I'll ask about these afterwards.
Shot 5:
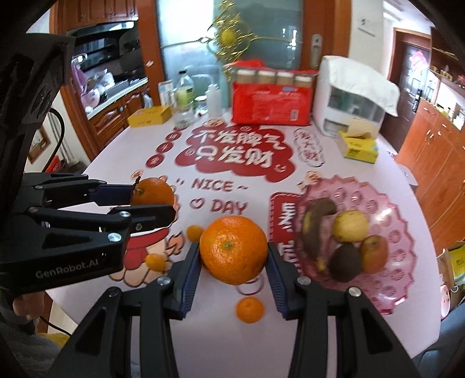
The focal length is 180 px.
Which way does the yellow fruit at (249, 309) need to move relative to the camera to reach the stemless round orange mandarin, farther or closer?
Closer.
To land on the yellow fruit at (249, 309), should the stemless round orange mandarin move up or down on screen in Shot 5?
Down.
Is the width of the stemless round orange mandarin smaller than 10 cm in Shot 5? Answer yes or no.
Yes.
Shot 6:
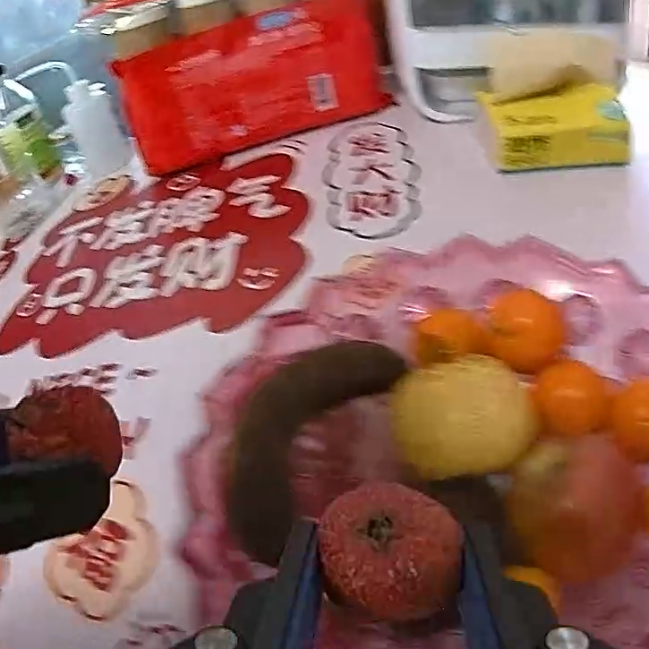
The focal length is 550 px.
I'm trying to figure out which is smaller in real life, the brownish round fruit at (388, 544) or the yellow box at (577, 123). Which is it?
The brownish round fruit.
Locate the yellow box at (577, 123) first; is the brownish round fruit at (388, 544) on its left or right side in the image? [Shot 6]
Left.
